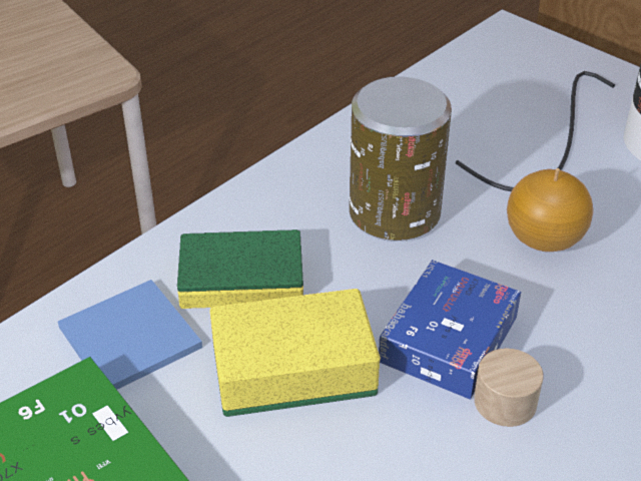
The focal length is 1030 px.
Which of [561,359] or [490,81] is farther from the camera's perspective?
[490,81]

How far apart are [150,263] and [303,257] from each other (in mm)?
118

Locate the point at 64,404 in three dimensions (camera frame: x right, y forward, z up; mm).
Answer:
(-163, 654, -104)

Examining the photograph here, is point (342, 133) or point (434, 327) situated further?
point (342, 133)

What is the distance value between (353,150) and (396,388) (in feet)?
0.616

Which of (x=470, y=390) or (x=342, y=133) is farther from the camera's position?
(x=342, y=133)

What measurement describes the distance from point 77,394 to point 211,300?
0.131 metres

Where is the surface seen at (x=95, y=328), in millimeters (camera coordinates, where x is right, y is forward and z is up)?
(-160, 735, -63)

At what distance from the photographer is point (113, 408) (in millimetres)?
652

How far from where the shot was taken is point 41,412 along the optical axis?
650 mm

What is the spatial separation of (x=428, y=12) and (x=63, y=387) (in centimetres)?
219.9

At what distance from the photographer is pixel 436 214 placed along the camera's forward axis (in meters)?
0.811

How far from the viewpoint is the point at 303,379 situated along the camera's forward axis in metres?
0.672

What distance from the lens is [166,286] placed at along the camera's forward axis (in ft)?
2.548

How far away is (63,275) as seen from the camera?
6.464ft

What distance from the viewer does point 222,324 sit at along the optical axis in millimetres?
695

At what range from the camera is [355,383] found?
0.684 m
